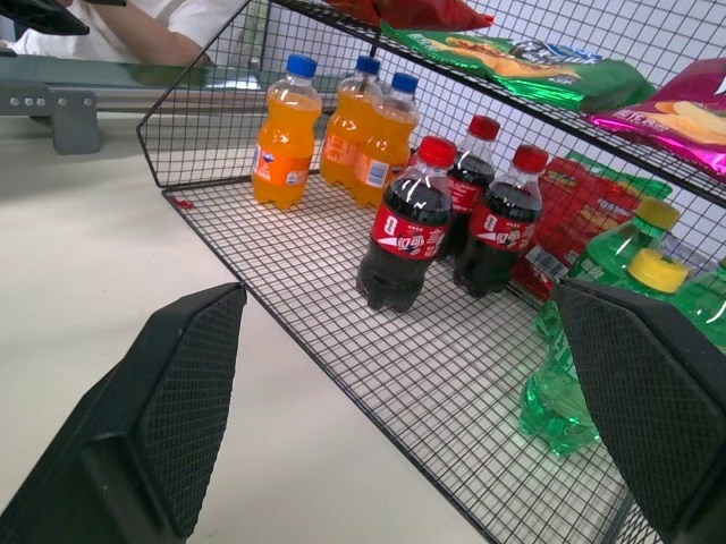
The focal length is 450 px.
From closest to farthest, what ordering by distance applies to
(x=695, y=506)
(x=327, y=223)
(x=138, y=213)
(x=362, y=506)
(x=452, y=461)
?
(x=695, y=506), (x=362, y=506), (x=452, y=461), (x=138, y=213), (x=327, y=223)

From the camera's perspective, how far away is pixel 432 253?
0.38 metres

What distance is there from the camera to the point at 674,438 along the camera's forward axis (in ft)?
0.21

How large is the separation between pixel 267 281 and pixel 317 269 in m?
0.06

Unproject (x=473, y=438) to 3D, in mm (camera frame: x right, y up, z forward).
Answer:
(85, -124, 328)

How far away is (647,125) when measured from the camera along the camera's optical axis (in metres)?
0.24

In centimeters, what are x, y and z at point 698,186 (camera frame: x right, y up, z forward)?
(17.7, 4.3, 23.2)

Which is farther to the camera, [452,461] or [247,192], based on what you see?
[247,192]

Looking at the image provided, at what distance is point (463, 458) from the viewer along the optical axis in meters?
0.31

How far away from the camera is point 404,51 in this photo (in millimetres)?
340

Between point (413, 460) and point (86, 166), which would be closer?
point (413, 460)

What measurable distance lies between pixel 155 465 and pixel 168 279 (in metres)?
0.34

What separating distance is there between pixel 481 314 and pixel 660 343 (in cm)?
39.8

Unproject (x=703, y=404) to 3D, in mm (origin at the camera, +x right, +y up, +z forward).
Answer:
(47, -19, 61)

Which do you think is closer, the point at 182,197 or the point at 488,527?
the point at 488,527

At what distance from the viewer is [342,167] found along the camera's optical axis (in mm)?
577

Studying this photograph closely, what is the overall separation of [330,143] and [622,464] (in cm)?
54.0

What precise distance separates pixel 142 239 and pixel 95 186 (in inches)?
4.00

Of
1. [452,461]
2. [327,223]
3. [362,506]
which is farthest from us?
[327,223]

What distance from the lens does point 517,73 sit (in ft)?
0.95

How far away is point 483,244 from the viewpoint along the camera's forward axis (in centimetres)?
43.6

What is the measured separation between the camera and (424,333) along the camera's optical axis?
0.41 metres

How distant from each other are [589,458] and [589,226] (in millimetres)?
275
